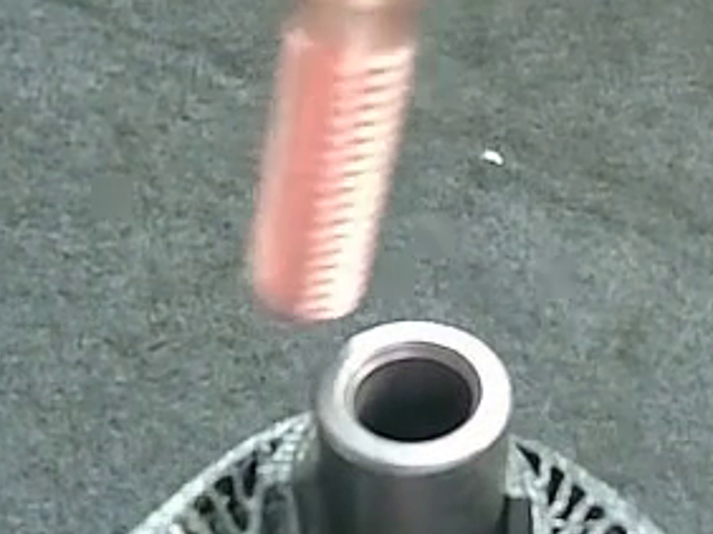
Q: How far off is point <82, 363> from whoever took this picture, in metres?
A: 0.204 m.
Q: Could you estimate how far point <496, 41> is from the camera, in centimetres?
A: 23.8 cm.
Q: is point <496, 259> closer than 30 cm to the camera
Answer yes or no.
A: Yes.
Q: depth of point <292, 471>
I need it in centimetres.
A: 11.8 cm.
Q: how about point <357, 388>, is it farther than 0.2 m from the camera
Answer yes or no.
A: No.
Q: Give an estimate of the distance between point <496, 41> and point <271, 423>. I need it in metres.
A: 0.095 m.
